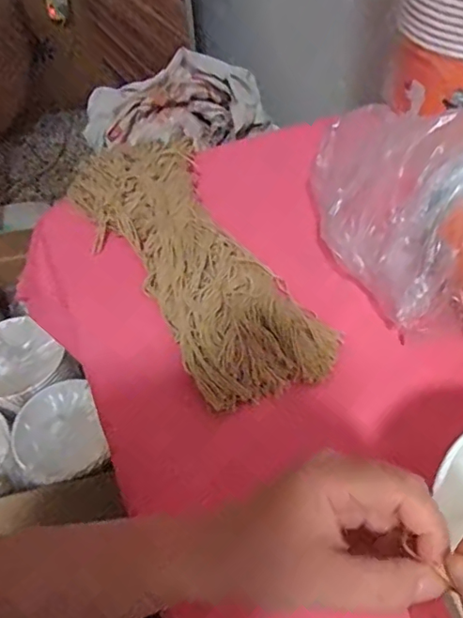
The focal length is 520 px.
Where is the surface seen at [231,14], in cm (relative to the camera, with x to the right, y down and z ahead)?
(0.5, -81.8, 152.6)

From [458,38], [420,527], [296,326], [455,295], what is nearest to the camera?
[420,527]

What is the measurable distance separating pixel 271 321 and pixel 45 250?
323mm

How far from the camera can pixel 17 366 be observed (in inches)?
35.38

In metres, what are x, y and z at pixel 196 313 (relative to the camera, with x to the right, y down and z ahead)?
(-0.029, 0.005, 0.466)

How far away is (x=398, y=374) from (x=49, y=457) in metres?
0.53

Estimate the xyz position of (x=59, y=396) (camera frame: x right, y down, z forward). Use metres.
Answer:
(-0.267, 0.139, 0.833)

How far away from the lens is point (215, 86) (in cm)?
116.7

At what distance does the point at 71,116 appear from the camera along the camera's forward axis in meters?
2.24

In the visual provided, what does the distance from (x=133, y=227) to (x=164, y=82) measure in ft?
2.36

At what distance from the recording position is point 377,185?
1.603 ft

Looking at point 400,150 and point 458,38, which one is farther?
point 458,38

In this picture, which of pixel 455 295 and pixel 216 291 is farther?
pixel 216 291

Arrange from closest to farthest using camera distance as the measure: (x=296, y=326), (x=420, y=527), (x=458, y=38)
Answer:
1. (x=420, y=527)
2. (x=296, y=326)
3. (x=458, y=38)

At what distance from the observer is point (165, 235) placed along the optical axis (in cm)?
53.3

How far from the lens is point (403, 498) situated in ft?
0.71

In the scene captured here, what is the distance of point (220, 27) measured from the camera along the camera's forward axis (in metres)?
1.55

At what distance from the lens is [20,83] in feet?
6.41

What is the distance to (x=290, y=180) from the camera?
76.0 cm

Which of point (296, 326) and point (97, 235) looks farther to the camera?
point (97, 235)

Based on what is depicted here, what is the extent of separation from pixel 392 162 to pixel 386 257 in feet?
0.32

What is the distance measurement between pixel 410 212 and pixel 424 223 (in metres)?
0.02

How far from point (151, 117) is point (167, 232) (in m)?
0.80
